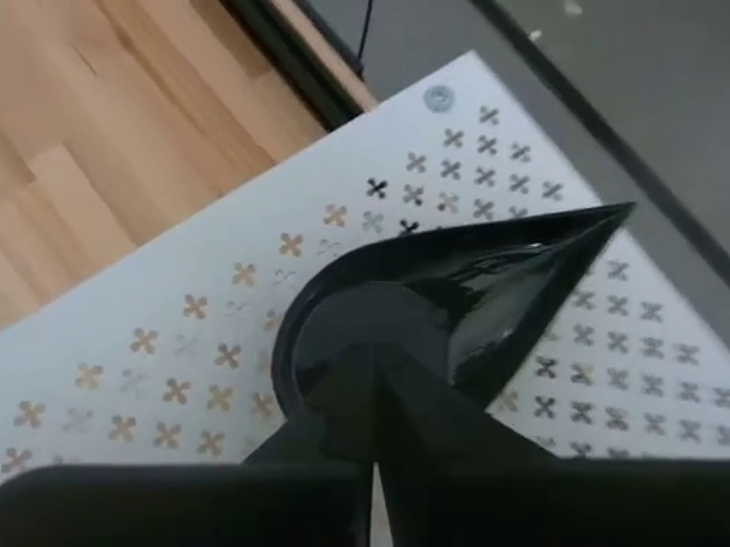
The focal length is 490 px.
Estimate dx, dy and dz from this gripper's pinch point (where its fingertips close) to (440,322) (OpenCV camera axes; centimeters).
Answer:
(1.7, -0.7, 1.9)

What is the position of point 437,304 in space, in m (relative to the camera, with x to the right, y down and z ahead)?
(0.018, 0.008, 0.129)

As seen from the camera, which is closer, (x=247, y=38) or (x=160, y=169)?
(x=160, y=169)

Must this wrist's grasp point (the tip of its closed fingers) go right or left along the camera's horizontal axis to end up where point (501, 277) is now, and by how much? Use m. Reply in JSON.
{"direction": "right", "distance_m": 0.033}

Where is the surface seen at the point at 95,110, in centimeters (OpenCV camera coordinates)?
(-16.2, -9.8, 28.3)

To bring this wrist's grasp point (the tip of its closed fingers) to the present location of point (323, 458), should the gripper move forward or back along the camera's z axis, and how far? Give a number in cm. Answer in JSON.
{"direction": "back", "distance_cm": 5.1}

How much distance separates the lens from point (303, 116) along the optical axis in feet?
1.020

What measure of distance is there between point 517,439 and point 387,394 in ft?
0.079

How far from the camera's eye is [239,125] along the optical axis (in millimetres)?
300

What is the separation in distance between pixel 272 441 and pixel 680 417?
13.9 centimetres

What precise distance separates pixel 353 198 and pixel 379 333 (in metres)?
0.045

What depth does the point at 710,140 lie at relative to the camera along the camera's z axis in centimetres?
146.8

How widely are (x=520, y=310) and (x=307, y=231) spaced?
62 millimetres

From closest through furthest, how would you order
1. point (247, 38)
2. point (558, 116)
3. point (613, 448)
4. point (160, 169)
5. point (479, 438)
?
point (479, 438) < point (613, 448) < point (160, 169) < point (247, 38) < point (558, 116)

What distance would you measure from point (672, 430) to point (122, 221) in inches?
10.54

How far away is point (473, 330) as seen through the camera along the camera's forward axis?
0.422 feet

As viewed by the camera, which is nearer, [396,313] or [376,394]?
[376,394]

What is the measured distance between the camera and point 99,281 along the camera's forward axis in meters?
0.127

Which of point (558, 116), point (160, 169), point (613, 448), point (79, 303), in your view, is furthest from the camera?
point (558, 116)

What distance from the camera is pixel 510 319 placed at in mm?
130

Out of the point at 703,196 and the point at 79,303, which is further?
the point at 703,196

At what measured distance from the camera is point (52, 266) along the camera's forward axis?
0.255 m

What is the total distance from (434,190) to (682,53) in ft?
5.808

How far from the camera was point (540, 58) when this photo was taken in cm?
143.0

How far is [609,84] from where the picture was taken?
1.451 metres

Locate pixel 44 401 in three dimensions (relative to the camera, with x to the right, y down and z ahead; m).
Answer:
(-0.081, 0.032, 0.117)

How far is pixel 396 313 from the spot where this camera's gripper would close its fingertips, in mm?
22
